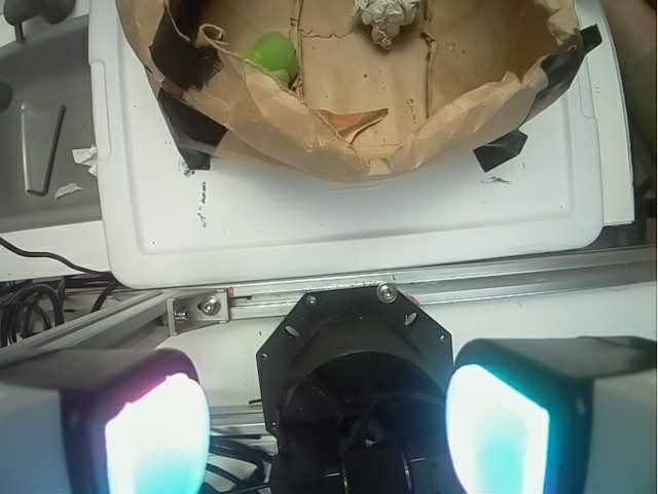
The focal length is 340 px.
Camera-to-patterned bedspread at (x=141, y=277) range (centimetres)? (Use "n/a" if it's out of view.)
n/a

What's the z-distance of the point at (x=243, y=96) from the camera (centimetres)?
15

Can the camera see the white tray right now?
yes

I'd like the distance from the camera to the point at (x=588, y=73). (in centimetres)
28

